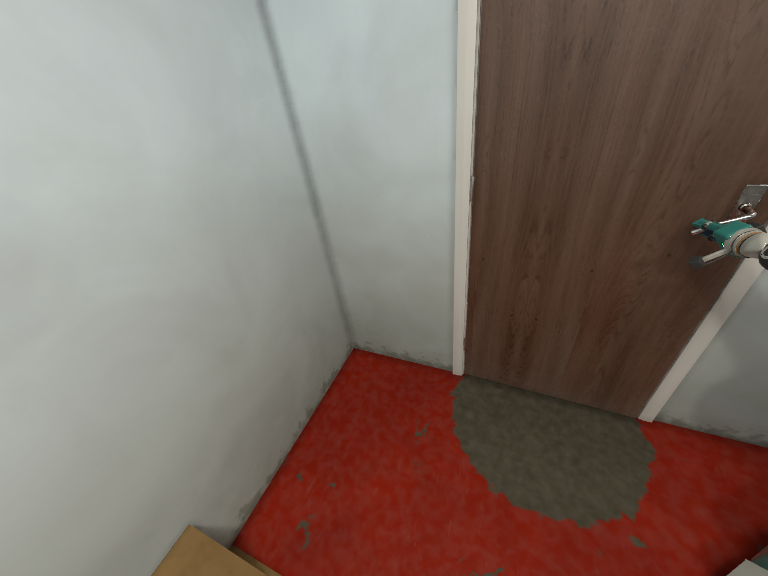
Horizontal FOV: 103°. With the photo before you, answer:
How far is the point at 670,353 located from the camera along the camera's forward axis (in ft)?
3.79

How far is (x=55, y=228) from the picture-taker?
2.065 ft

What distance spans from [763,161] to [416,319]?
123.6 cm

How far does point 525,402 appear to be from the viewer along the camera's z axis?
5.043 feet

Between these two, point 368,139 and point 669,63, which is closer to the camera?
point 669,63

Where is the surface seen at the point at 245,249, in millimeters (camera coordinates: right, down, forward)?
(-487, -135, 1079)

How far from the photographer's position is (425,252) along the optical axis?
133.0 cm

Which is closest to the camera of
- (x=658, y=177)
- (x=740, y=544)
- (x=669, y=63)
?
(x=669, y=63)

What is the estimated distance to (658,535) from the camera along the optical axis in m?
1.08

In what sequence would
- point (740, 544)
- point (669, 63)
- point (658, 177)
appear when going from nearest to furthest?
point (669, 63) < point (658, 177) < point (740, 544)

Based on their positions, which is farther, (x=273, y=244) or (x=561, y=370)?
(x=561, y=370)

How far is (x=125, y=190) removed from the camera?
731mm

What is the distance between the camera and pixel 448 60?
900mm

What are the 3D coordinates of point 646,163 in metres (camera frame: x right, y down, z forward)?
(0.733, -0.348, 0.857)

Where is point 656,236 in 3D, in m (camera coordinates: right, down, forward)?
(0.844, -0.160, 0.950)

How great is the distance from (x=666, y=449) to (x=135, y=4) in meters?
2.28

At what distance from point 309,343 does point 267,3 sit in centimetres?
130.5

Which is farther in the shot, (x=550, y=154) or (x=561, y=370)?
(x=561, y=370)

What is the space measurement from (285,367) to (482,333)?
0.93m

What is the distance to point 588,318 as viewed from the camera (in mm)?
1206

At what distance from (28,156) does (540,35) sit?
3.841 feet

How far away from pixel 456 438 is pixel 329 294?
93.7 cm

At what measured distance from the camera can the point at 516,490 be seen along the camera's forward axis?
124.2cm
